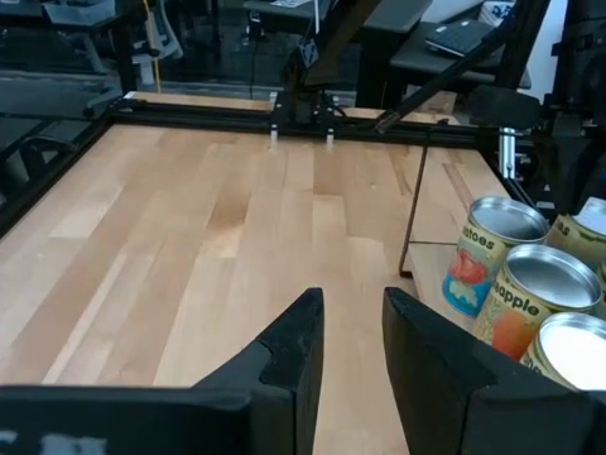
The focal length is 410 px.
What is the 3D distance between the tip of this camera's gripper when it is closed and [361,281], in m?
0.38

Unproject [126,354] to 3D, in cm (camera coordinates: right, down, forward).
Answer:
(-16.4, 11.8, 38.2)

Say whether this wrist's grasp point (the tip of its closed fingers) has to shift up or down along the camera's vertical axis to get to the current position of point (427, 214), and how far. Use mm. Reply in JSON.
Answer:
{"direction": "up", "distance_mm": 40}

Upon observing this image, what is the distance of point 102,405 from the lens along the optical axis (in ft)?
0.12

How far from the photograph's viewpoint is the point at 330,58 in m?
0.67

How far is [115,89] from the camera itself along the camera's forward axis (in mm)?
3007

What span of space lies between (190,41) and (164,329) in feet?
11.21

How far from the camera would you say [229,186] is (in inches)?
24.82

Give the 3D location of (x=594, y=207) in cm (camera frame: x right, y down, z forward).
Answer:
(27.9, -1.9, 38.1)

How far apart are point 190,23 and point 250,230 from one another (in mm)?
3287

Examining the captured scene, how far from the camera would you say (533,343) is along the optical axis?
255 millimetres

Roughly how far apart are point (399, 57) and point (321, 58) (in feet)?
1.63

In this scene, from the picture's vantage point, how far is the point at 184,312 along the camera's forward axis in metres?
0.43

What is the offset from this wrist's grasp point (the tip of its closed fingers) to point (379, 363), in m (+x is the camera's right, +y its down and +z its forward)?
(0.061, 0.111, 0.282)

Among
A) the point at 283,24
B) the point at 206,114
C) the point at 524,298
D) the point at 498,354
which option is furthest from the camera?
the point at 283,24

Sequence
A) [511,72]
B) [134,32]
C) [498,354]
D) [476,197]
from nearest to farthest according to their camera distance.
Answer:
[498,354]
[476,197]
[511,72]
[134,32]

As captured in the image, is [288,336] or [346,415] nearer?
[288,336]

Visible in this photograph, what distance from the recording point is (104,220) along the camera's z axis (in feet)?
1.78

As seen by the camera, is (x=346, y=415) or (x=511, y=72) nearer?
(x=346, y=415)

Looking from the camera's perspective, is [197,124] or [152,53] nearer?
[197,124]

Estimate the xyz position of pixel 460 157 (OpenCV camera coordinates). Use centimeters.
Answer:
(30.0, -13.4, 77.3)

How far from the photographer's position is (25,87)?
306.2 cm

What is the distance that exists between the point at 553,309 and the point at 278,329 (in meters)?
0.27

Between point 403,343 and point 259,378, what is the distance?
3.7 cm

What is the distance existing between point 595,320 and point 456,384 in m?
0.26

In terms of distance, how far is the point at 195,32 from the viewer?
3.30 metres

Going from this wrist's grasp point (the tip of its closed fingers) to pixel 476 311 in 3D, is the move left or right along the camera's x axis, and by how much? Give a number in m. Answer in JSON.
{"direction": "right", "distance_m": 0.151}
